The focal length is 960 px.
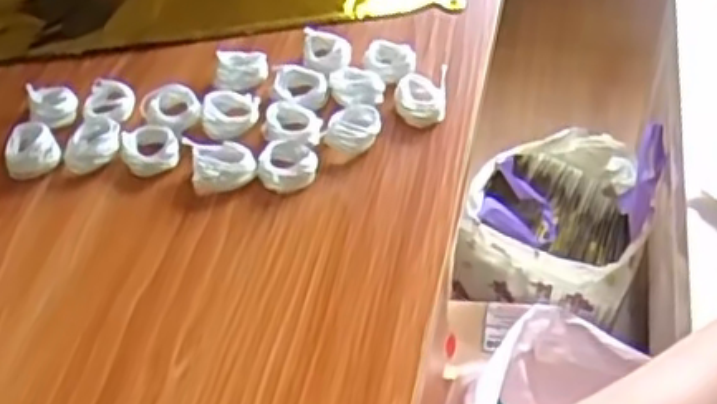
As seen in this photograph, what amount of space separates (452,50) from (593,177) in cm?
79.4

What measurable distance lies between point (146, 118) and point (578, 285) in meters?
0.74

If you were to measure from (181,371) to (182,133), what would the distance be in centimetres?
14.3

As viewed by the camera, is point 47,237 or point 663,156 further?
point 663,156

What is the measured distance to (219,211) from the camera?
47.4 centimetres

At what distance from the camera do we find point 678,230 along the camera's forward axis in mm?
1176

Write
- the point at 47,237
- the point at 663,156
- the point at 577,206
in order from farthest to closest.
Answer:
the point at 577,206, the point at 663,156, the point at 47,237

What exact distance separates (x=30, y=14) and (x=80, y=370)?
24.8 cm

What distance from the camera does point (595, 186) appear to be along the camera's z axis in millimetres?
1314

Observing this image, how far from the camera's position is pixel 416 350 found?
0.42 m

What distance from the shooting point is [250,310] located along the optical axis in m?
0.43

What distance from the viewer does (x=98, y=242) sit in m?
0.46

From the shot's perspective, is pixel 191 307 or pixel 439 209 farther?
pixel 439 209

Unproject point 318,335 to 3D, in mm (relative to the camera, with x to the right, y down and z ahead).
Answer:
(-17, 57, 418)

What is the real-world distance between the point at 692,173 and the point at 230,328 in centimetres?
63.5

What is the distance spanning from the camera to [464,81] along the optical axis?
21.42 inches

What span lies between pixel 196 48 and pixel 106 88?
0.07 m

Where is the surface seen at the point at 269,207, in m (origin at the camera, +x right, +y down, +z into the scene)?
(-0.044, 0.003, 0.475)

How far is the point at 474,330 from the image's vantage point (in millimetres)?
1157

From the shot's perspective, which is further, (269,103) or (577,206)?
(577,206)

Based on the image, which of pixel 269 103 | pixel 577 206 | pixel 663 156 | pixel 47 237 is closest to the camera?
pixel 47 237

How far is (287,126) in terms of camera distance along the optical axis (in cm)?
50.6

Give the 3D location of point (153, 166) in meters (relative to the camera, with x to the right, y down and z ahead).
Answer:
(-0.103, -0.018, 0.487)
